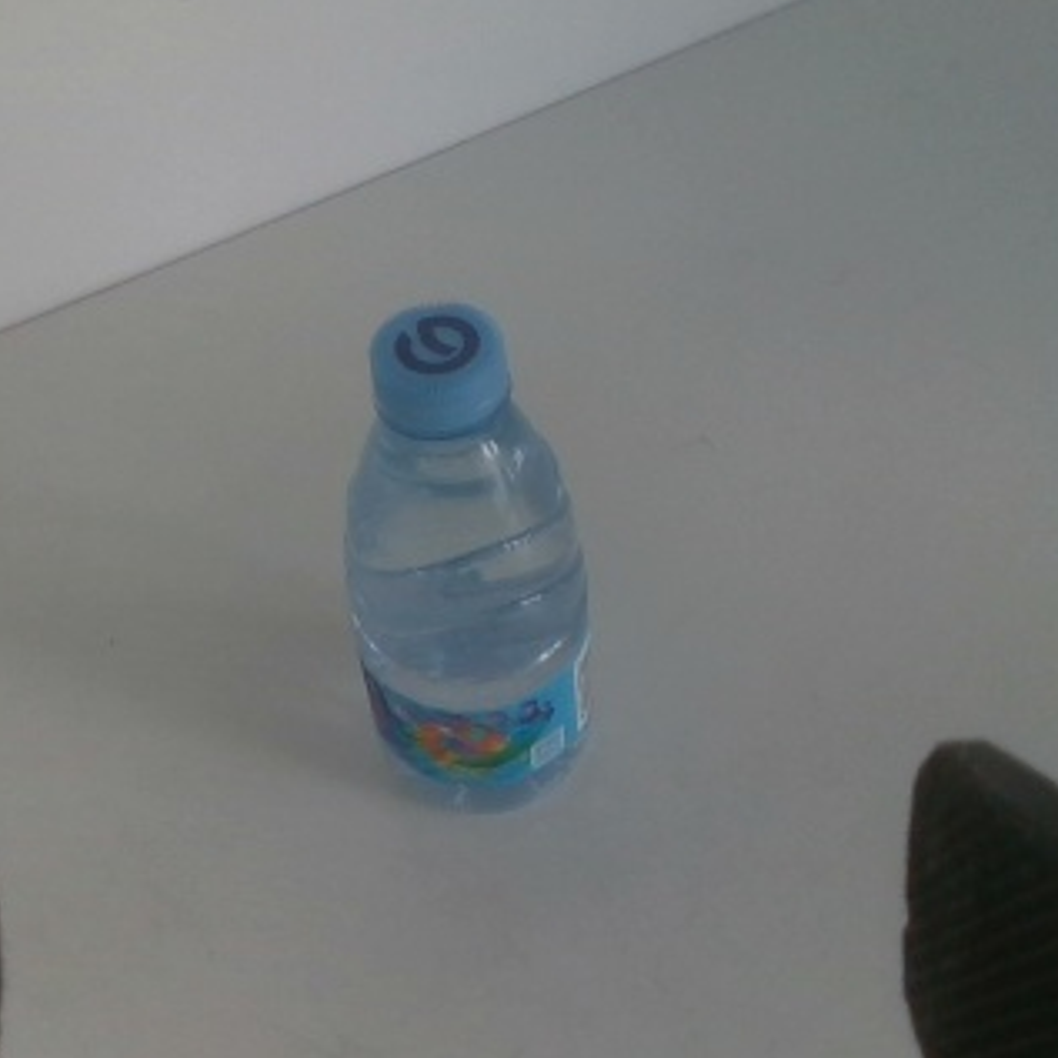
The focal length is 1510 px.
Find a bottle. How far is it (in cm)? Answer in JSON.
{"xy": [465, 575], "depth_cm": 36.9}
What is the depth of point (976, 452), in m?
0.52
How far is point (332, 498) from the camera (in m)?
0.54
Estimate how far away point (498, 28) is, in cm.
65.2
